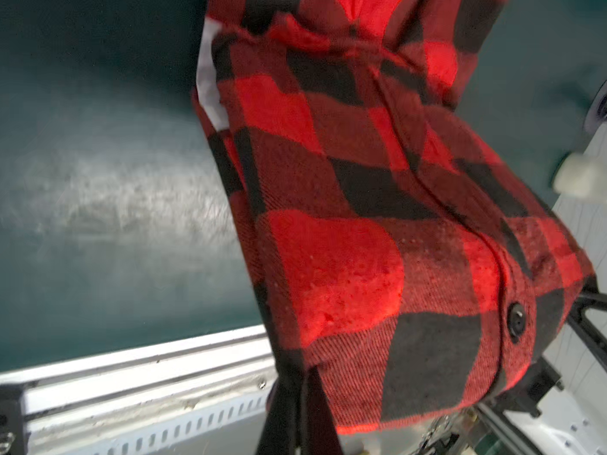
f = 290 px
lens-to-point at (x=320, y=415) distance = 74mm
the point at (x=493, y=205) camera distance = 153mm
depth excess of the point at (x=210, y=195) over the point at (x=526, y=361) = 61mm
